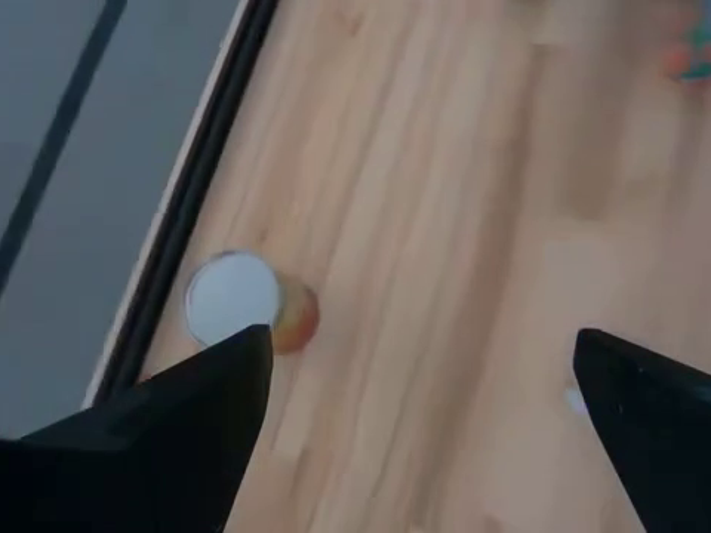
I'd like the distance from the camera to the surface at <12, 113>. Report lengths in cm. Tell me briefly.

The surface at <12, 113> sits 153.0cm from the camera.

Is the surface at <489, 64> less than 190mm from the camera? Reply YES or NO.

NO

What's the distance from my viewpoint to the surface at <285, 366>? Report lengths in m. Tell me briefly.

The surface at <285, 366> sits 0.391m from the camera.

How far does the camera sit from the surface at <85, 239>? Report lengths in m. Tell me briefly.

The distance from the camera to the surface at <85, 239> is 1.495m.

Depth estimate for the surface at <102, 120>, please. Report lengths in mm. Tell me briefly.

The estimated depth of the surface at <102, 120> from the camera is 1561mm.

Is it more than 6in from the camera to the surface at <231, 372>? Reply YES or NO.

NO

